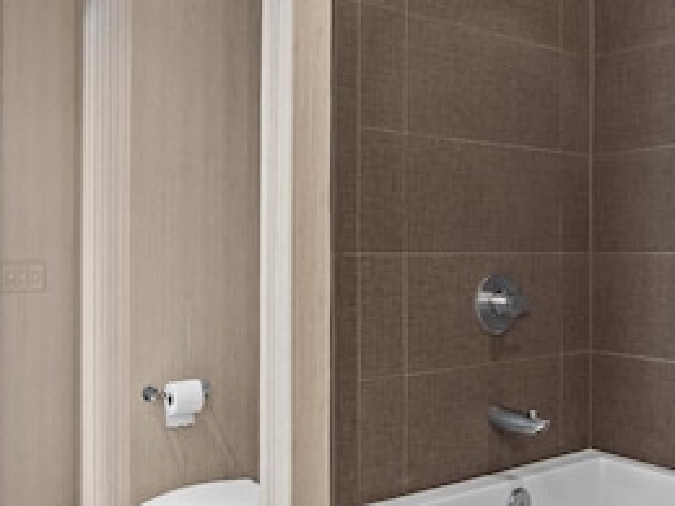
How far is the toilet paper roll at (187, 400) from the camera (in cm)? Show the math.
Edges: (185, 379), (184, 427)
Actual size ≈ 15.8 cm
Size in pixels = √((185 - 184)² + (427 - 379)²) = 48 px
Focal length ≈ 830 px
Distance = focal length × actual size / size in pixels = 830 × 15.8 / 48 = 273.2 cm
